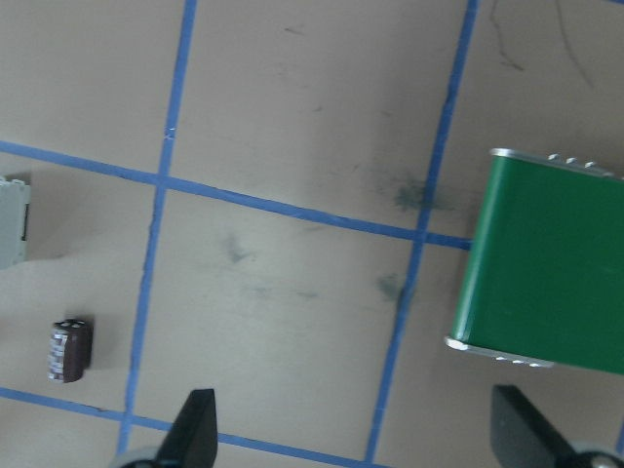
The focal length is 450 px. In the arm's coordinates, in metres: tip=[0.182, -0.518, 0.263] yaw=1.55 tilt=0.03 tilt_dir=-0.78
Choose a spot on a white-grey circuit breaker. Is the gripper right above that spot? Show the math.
White-grey circuit breaker: at (14, 190)
Spot straight below the gripper: (333, 262)
Offset right in the picture ≈ -0.278 m
Offset up in the picture ≈ 0.068 m
Picture right, in the arm's axes = (cos(yaw), sin(yaw)) = (cos(1.55), sin(1.55)) = (0.021, 1.000)
Picture up, in the arm's axes = (-sin(yaw), cos(yaw)) = (-1.000, 0.021)
Move = offset right × picture right + offset up × picture up = -0.278 × (0.021, 1.000) + 0.068 × (-1.000, 0.021) = (-0.074, -0.277) m
Target = tip + move = (0.182, -0.518) + (-0.074, -0.277) = (0.108, -0.795) m
Distance to move = √((-0.074)² + (-0.277)²) = 0.287 m
Lined up (within 0.02 m)? 0.287 ≥ 0.02, so no
